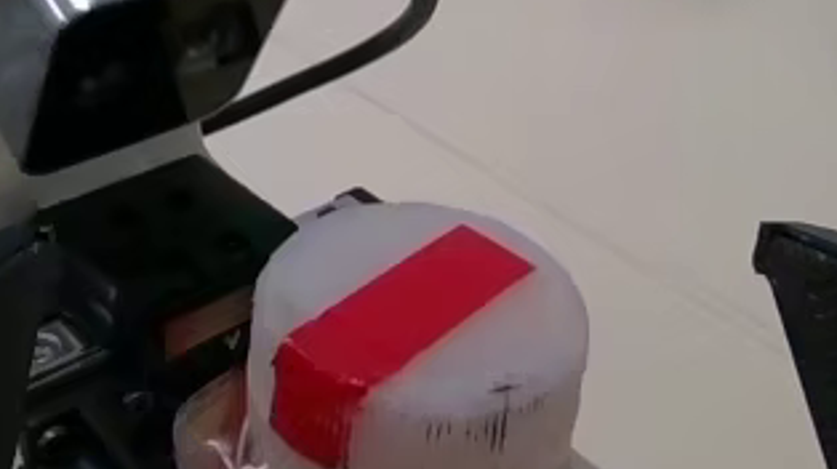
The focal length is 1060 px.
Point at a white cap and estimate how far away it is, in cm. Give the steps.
Pixel: (417, 337)
Edges: (248, 358), (580, 385)
Size in pixels = √((580 - 248)² + (385 - 358)²) = 333 px
Physical size ≈ 3.8 cm
Distance = focal length · physical size / size in pixels = 1060 · 3.8 / 333 = 12.1 cm
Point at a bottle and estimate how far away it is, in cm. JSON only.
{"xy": [387, 449], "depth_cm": 10.8}
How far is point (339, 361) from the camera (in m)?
0.110
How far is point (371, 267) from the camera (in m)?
0.127
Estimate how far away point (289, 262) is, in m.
0.133
